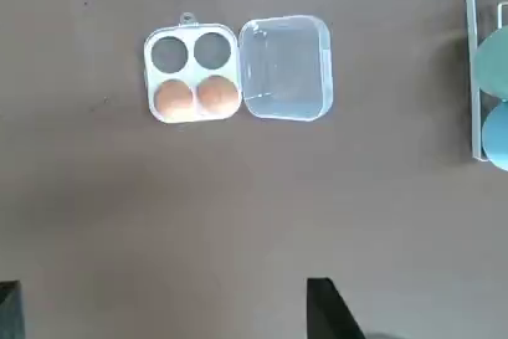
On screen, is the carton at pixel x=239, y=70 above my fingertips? Yes.
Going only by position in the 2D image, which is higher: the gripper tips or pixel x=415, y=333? The gripper tips.
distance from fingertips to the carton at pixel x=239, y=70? 38.6 centimetres.
